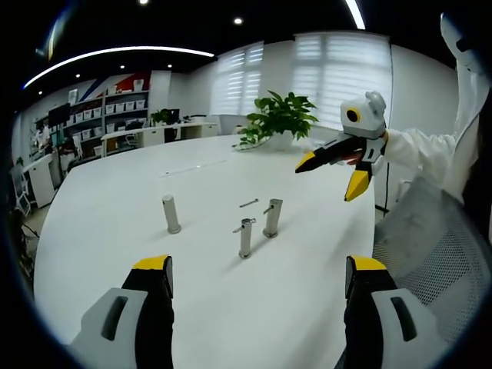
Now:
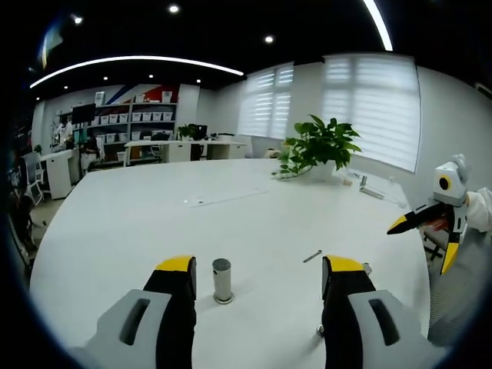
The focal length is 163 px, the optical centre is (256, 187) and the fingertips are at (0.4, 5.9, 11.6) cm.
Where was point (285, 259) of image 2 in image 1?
[225, 205]
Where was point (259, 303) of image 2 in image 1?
[198, 232]
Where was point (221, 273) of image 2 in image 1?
[167, 202]
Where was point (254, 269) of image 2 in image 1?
[200, 212]
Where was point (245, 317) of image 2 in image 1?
[187, 241]
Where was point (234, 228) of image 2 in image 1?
[191, 189]
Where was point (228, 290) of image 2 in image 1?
[176, 221]
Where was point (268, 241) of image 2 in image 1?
[215, 195]
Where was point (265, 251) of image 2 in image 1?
[211, 201]
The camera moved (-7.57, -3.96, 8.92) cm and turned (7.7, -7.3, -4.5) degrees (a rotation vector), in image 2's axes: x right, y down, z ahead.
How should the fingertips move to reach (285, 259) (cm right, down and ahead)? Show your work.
Match in image 1: (225, 205)
Lens distortion: small
Corrected for the turn = (225, 205) rotated by (-7.7, 7.3, 4.5) degrees = (243, 225)
Shift in x = 243 − 285 = -42 px
Pixels from centre = 243 − 256 = -13 px
Depth = (focal length × move right − pixels from centre × move ahead) / shift = (163 × (-7.57) − (-13) × 8.92) / (-42) = (-1233.91 − (-115.96)) / (-42) = -1117.95 / (-42) = 26.6 cm
Right of the camera ≈ 5.1 cm
Down from the camera ≈ 12.7 cm
From the fingertips = (right, down, depth) − fingertips = (5.1, 12.7, 26.6) − (0.4, 5.9, 11.6) = (4.7, 6.8, 15.0) cm
Would the fingertips close on that exact spot? no
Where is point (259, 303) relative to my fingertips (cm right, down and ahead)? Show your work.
Match in image 1: (198, 232)
Lens distortion: too large to triangulate
Depth by eye ≈ 16.8 cm
Right of the camera ≈ 0.4 cm
Down from the camera ≈ 14.6 cm
From the fingertips = (right, down, depth) − fingertips = (0.4, 14.6, 16.8) − (0.4, 5.9, 11.6) = (0.0, 8.7, 5.2) cm
Would the fingertips close on that exact spot? no
